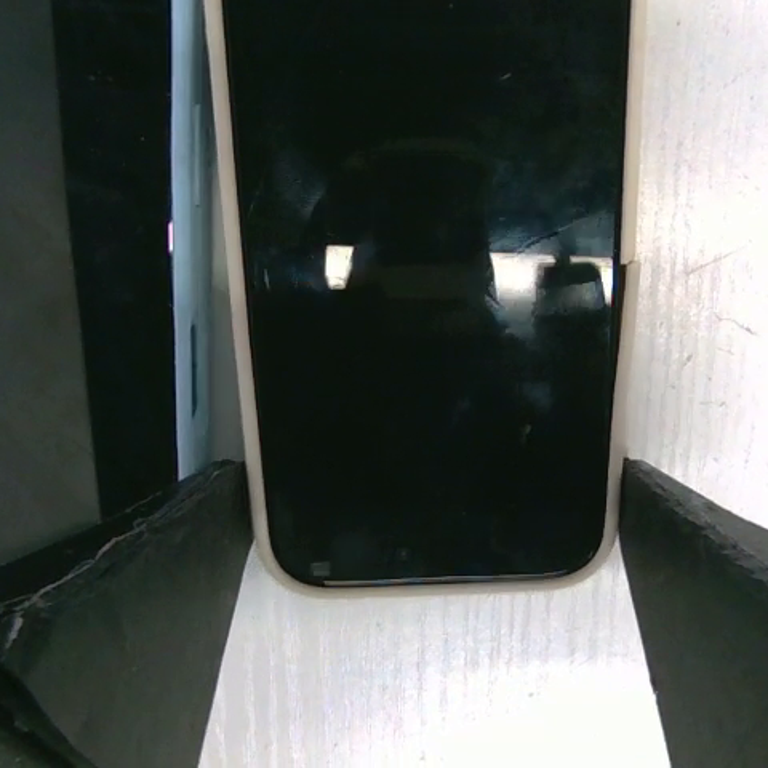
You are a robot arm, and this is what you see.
claw tip to the phone at pixel column 421, row 116 distance ... 73 millimeters.
